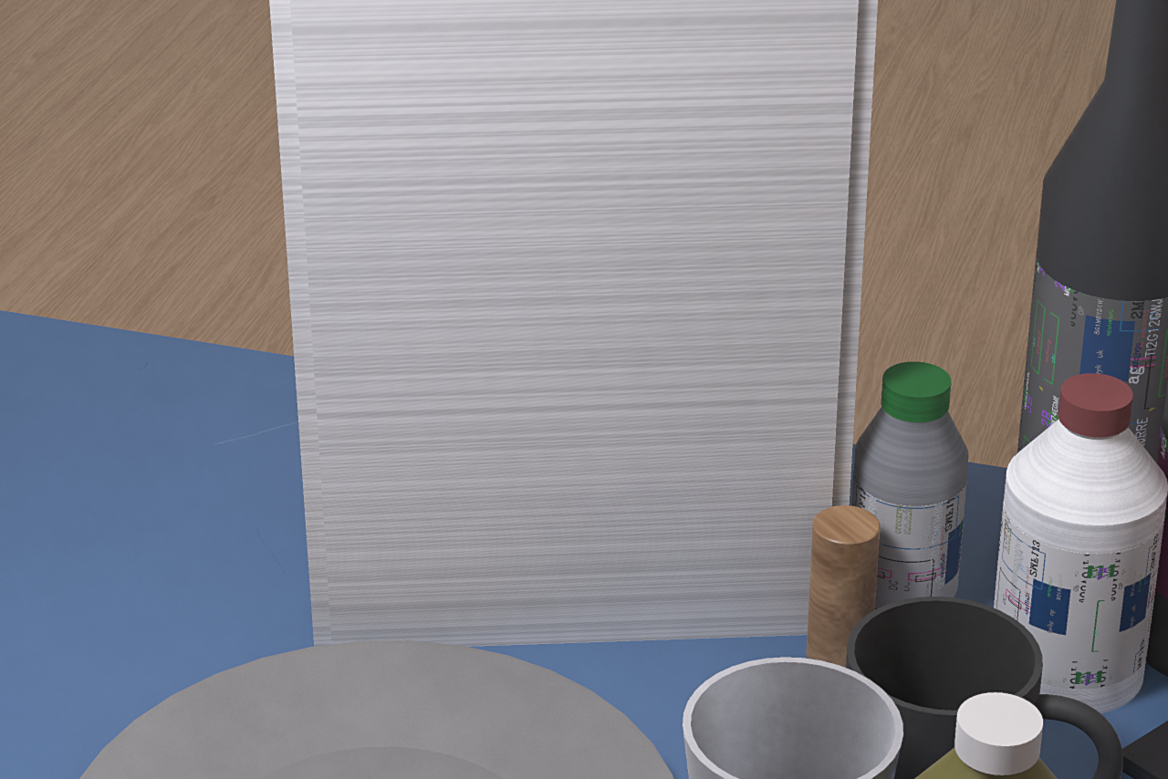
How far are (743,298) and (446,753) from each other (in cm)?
23.2

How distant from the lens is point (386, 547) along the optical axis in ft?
4.00

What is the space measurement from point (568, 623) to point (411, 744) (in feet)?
0.34

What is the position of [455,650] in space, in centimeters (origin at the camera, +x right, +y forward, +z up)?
(-5.6, 121.5, -11.5)

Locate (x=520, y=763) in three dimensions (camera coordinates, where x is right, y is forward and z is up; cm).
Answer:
(-2.7, 116.9, -15.9)

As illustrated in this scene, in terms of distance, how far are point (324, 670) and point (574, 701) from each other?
0.368 ft

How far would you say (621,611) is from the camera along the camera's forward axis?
124.4cm

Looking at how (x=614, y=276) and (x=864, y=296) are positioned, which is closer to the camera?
(x=614, y=276)

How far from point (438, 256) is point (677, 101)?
4.71 inches

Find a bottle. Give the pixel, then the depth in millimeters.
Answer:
(1084, 545), 1158 millimeters

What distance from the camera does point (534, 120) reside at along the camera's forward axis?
3.651ft

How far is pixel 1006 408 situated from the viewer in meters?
2.56

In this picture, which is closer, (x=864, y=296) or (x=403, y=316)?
(x=403, y=316)

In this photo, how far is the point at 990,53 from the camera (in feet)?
10.55

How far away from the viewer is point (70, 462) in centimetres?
138.1

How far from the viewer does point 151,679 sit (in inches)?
48.46

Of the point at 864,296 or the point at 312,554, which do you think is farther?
the point at 864,296

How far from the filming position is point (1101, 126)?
3.927 ft
